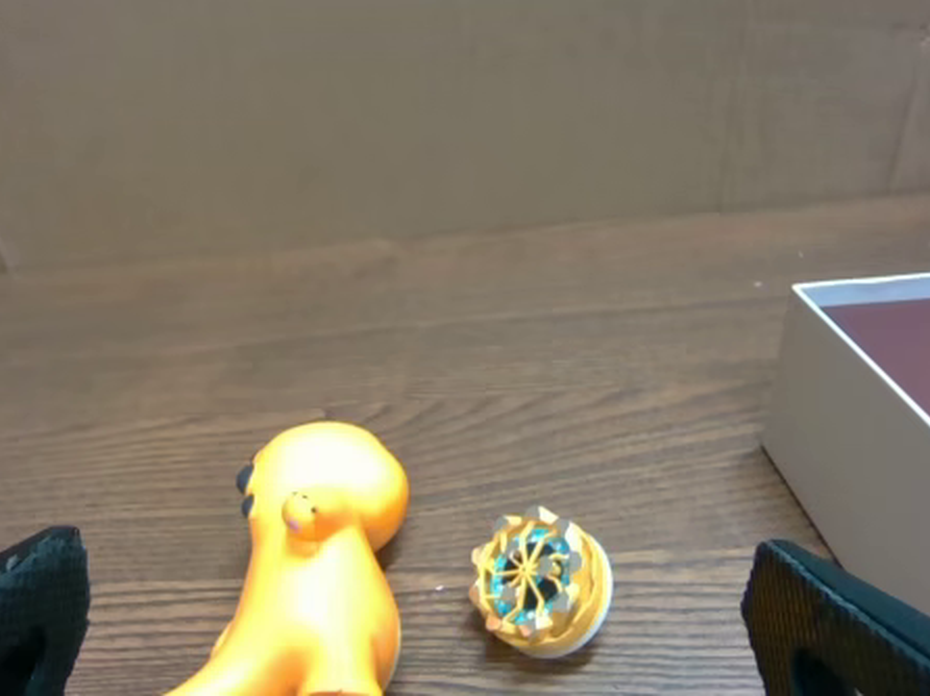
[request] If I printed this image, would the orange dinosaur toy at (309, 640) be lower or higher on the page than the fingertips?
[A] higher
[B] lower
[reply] B
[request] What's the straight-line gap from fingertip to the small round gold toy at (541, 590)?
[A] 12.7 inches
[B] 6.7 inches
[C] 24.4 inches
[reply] B
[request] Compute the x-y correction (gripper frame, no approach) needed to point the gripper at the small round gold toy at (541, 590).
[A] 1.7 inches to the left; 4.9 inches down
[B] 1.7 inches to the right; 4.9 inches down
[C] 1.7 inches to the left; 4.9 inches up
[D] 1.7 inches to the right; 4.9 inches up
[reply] B
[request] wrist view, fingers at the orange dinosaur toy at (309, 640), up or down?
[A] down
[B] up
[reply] A
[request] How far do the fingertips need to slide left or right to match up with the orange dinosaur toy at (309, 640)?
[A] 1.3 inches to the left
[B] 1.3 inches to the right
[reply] A
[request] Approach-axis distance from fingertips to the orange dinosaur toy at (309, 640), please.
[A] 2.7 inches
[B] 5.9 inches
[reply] A
